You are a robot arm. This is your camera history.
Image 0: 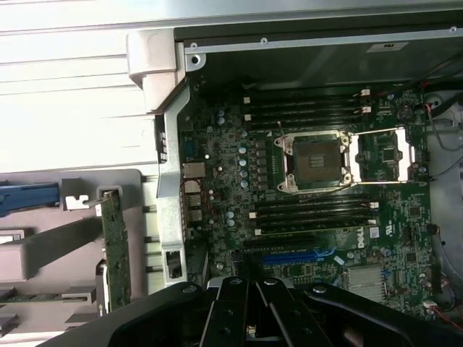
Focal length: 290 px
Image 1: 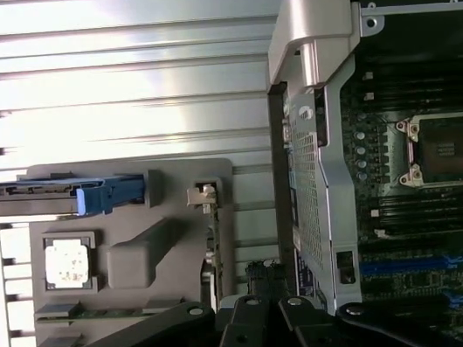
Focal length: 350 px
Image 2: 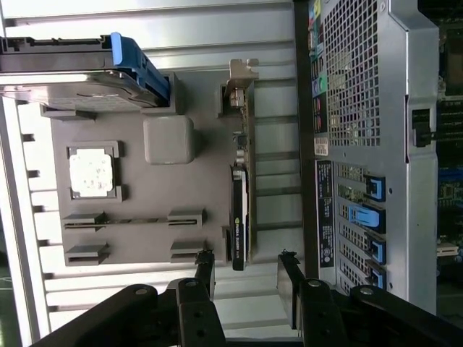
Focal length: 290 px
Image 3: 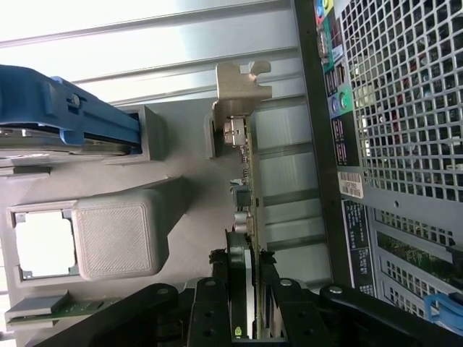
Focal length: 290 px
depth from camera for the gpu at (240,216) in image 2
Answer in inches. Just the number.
9.5
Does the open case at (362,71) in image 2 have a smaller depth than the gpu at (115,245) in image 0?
yep
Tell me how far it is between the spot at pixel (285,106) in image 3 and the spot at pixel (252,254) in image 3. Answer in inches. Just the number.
5.6
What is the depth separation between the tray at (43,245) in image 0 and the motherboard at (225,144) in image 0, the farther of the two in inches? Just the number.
3.7
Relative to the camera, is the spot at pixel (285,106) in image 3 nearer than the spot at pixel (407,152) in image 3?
nope
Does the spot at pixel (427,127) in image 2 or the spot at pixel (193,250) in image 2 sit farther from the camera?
spot at pixel (193,250) in image 2
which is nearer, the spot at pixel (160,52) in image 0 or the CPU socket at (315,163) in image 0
spot at pixel (160,52) in image 0
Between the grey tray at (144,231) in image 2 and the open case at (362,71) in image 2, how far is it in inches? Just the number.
10.2
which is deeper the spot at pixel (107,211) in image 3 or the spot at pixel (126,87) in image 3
spot at pixel (126,87) in image 3
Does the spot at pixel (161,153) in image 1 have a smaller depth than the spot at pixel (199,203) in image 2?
nope
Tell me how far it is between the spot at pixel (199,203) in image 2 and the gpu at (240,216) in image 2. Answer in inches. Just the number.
3.4
